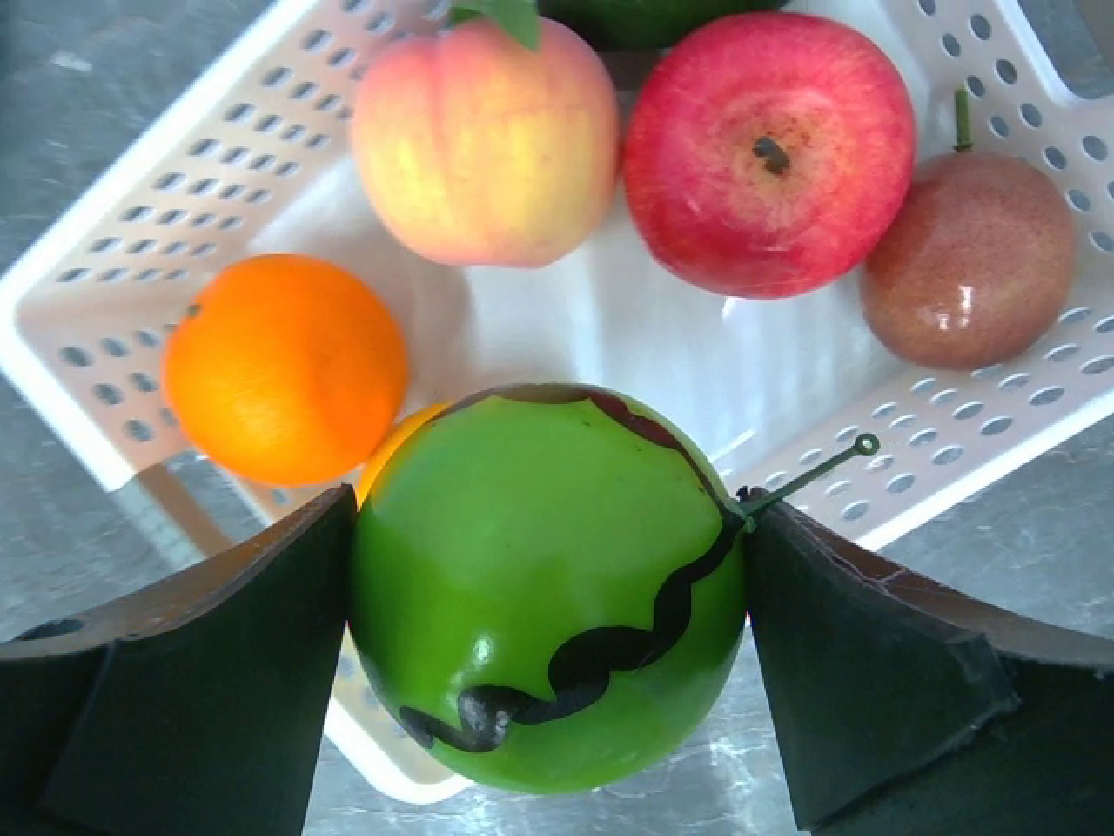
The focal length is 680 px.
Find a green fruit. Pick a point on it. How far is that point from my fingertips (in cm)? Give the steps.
Where the fingertips would meet: pixel (548, 497), depth ≈ 14.9 cm
Green fruit: pixel (549, 584), depth ≈ 10.4 cm
Forward = object depth - fingertip depth = 10.4 - 14.9 = -4.5 cm
Right of the fingertips ≈ 0.1 cm
Down from the fingertips ≈ 0.8 cm
Total distance = √(forward² + right² + down²) = √((-4.5)² + 0.1² + 0.8²) = 4.6 cm
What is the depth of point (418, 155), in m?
0.182
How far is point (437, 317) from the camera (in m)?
0.267
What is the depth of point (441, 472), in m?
0.115
